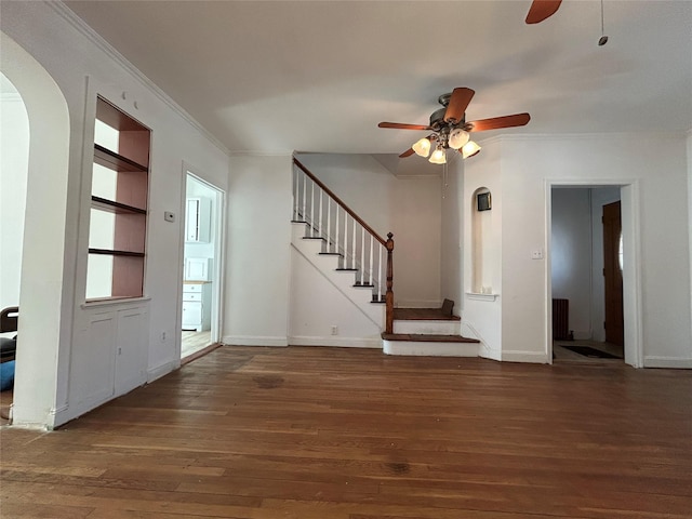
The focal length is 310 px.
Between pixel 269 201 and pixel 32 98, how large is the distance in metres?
2.76

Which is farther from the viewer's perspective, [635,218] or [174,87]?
[635,218]

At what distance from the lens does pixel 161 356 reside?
328 cm

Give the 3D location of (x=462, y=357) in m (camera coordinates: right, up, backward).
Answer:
(1.55, -1.31, -4.19)

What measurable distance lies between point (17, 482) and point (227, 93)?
3.22 m

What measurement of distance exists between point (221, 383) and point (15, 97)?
371 cm

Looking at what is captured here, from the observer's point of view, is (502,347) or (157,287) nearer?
(157,287)

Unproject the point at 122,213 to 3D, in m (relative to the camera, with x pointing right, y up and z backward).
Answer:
(-2.14, 0.44, -3.00)

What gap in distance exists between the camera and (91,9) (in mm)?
2135

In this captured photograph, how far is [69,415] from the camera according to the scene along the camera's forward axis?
226 centimetres

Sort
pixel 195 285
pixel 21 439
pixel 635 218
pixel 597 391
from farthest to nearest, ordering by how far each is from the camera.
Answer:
pixel 195 285 → pixel 635 218 → pixel 597 391 → pixel 21 439

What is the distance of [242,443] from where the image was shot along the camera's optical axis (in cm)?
200

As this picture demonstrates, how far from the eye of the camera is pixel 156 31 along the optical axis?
7.59 ft

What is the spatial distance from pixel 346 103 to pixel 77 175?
240cm

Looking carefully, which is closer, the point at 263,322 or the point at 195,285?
the point at 263,322

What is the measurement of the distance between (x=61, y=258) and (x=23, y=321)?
505mm

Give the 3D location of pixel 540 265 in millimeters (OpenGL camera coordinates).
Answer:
(2450, -75, -3955)

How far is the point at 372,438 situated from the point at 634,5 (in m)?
3.24

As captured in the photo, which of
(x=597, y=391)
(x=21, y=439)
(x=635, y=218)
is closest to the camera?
(x=21, y=439)

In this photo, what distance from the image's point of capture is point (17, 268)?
3.34m

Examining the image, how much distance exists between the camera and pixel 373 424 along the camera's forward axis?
2.29 m

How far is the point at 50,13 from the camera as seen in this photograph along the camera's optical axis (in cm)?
207

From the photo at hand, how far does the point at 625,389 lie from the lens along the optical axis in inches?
121
